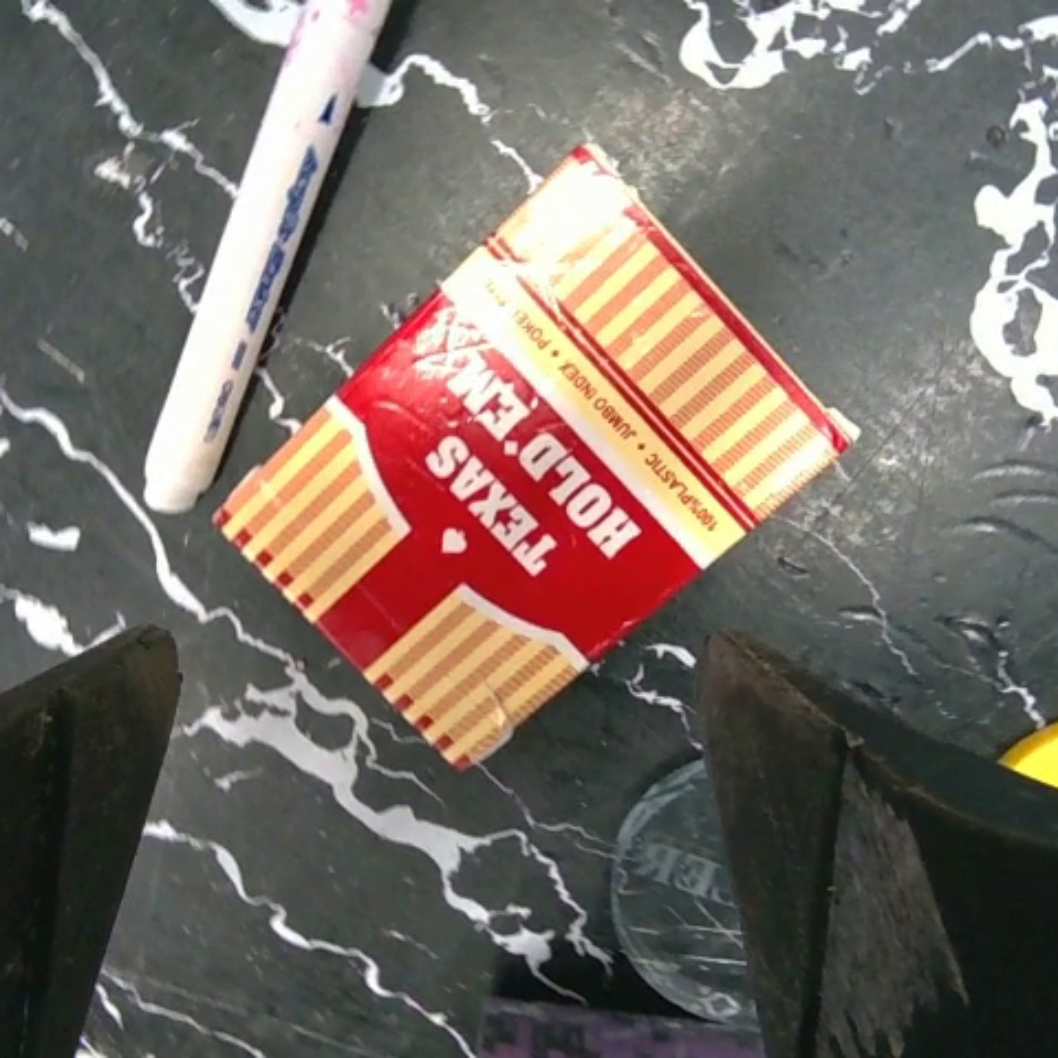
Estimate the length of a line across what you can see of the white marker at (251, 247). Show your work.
Physical size ≈ 1.2 cm
Edges: (220, 236), (288, 261)
Size in pixels = √((288 - 220)² + (261 - 236)²) = 72 px
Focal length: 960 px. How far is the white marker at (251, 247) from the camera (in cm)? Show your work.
Depth = focal length × physical size / size in pixels = 960 × 1.2 / 72 = 16.0 cm
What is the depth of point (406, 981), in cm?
21.2
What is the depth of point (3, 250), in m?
0.18
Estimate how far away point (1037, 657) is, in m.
0.18
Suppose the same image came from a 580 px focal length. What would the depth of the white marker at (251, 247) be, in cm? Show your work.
Depth = focal length × physical size / size in pixels = 580 × 1.2 / 72 = 9.7 cm
